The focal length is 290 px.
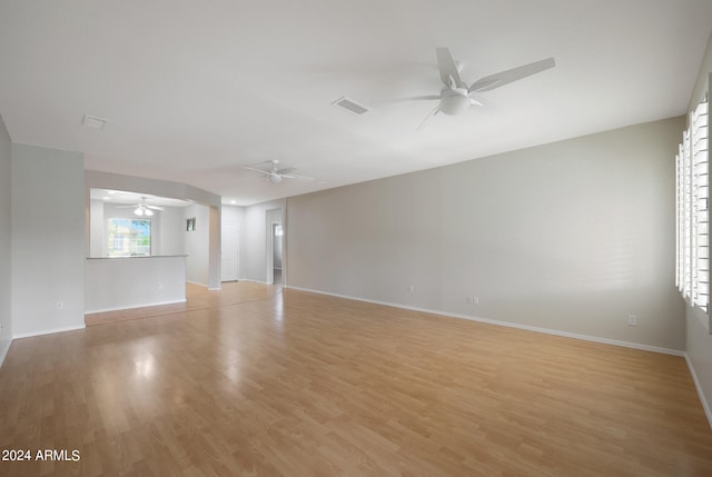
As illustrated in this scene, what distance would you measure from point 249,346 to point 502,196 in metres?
4.45

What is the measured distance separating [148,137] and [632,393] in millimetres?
6004

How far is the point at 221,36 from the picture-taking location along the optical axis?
1.98 m

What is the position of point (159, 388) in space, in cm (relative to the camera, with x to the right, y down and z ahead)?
(-181, 138, 266)

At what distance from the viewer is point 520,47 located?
7.02ft

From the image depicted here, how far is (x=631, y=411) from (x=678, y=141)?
3.23 m

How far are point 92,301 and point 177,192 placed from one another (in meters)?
2.74

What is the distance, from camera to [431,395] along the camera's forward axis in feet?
8.39

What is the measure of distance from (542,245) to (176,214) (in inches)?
450

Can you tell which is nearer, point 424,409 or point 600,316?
point 424,409

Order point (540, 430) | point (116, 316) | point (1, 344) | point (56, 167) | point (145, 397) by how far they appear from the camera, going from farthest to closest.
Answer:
point (116, 316)
point (56, 167)
point (1, 344)
point (145, 397)
point (540, 430)

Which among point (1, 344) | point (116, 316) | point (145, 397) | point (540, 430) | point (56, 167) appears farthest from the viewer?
point (116, 316)

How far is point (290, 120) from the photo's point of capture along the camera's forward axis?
3344 mm

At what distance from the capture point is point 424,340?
4.03 m

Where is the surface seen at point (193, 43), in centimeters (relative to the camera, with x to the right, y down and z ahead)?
(-115, -138, 204)

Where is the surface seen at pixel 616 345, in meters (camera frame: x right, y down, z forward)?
(3.40, 1.39, 3.76)

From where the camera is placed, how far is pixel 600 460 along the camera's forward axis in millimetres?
1774

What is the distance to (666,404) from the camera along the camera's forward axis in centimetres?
240

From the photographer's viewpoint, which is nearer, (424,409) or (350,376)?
(424,409)

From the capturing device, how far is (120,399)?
247 cm

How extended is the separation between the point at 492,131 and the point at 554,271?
226 centimetres

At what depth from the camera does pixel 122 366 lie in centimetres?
314

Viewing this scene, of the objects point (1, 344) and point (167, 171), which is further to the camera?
point (167, 171)
